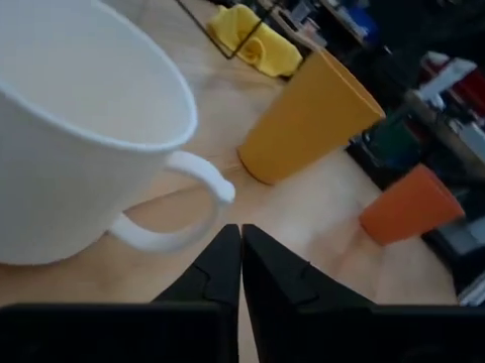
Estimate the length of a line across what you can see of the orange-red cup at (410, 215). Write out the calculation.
Real size ≈ 7.0 cm
Edge pixels: (389, 188), (424, 232)
Apparent size = √((424 − 389)² + (232 − 188)²) = 56 px
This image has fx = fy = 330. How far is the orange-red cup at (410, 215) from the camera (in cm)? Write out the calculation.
Depth = focal length × real size / apparent size = 330 × 7.0 / 56 = 41.2 cm
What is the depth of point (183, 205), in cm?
24.4
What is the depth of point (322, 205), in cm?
41.3
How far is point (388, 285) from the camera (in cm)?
39.3
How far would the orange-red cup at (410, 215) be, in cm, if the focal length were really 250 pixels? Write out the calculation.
Depth = focal length × real size / apparent size = 250 × 7.0 / 56 = 31.2 cm
